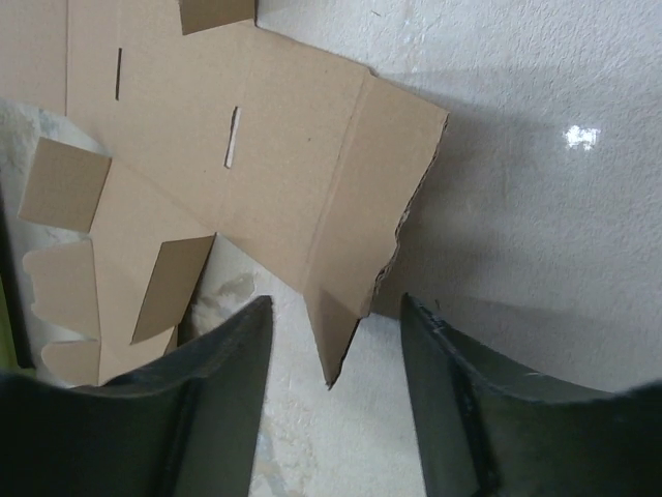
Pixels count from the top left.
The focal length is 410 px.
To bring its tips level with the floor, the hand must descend 2.2 cm.
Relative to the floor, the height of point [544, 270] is 0.0 cm.
